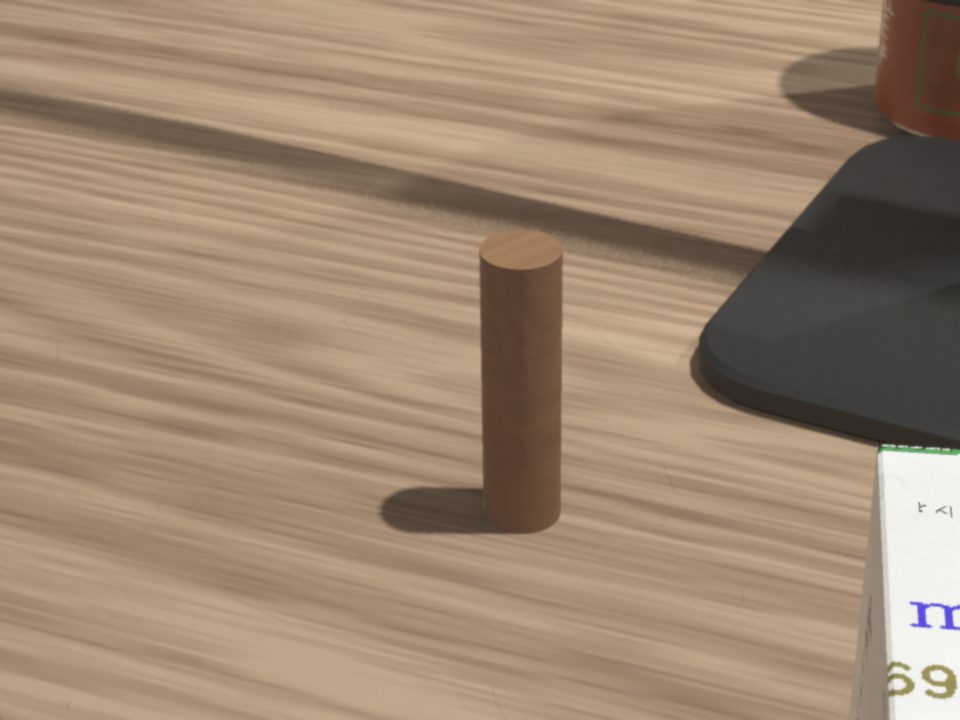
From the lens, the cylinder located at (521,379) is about 47.6 centimeters away.
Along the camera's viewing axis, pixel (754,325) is 56.4 centimeters out.
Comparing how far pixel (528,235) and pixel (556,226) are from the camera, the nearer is pixel (528,235).
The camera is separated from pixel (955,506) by 35.0 centimeters.
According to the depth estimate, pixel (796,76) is 73.4 centimeters from the camera.
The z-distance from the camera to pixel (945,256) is 59.6 centimeters.
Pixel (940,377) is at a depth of 53.9 centimeters.
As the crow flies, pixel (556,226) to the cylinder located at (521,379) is 16.8 centimeters.
